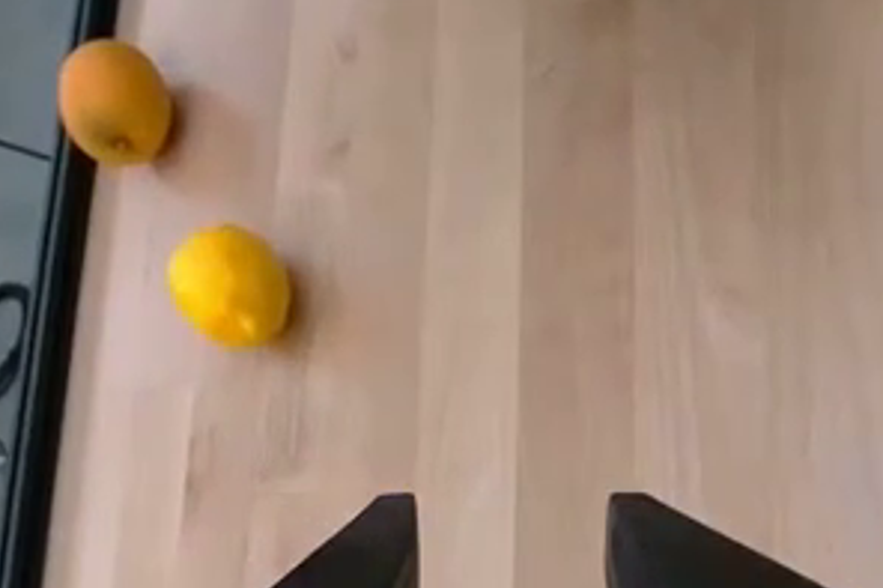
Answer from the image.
What width must the gripper clear to close on the yellow lemon at <225, 270>, in inches? Leave out the unit.
2.3
Find the true width of the orange at <111, 94>. [inches] Leave out the unit.
2.3
Which has the lower depth value, the orange at <111, 94> or the yellow lemon at <225, 270>?
yellow lemon
